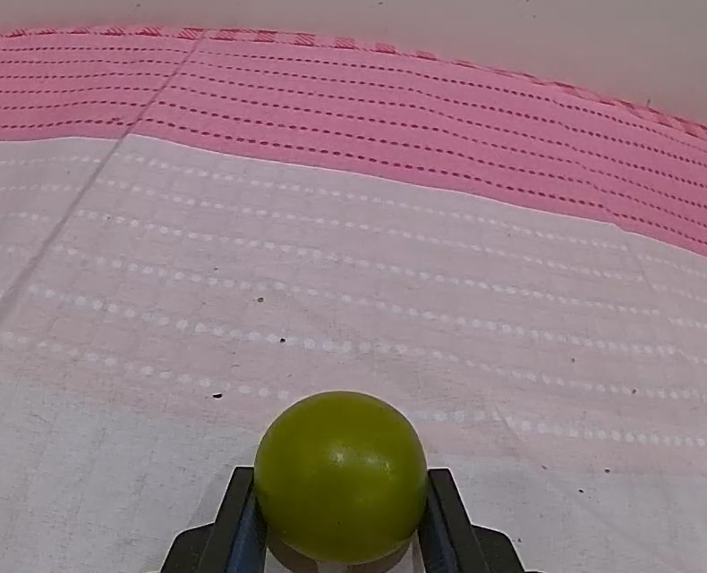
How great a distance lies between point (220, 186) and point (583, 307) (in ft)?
0.477

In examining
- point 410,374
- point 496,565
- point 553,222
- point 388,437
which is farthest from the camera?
point 553,222

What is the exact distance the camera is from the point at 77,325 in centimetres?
14.7

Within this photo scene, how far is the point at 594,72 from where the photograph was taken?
0.345 meters

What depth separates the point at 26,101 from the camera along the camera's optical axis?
243mm

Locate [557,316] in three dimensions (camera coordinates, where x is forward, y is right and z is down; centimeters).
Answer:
(18.8, 7.3, 1.0)

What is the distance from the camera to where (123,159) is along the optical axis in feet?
0.688

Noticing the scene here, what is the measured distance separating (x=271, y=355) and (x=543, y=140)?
0.694 ft

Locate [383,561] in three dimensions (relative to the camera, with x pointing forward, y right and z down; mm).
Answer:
(116, 7, 63)

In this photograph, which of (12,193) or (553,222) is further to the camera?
(553,222)

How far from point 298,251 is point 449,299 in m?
0.054

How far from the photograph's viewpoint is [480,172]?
0.820 ft

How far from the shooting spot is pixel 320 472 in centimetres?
9.6

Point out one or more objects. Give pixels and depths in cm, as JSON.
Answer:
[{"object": "cloth", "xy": [434, 273], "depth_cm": 19.2}, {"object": "green tomato", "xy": [340, 487], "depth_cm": 9.5}]

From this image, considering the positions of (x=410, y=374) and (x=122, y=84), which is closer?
(x=410, y=374)

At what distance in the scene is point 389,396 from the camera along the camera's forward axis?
15.0 cm

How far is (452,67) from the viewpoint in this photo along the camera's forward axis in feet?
1.070

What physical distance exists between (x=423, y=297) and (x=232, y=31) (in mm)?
244
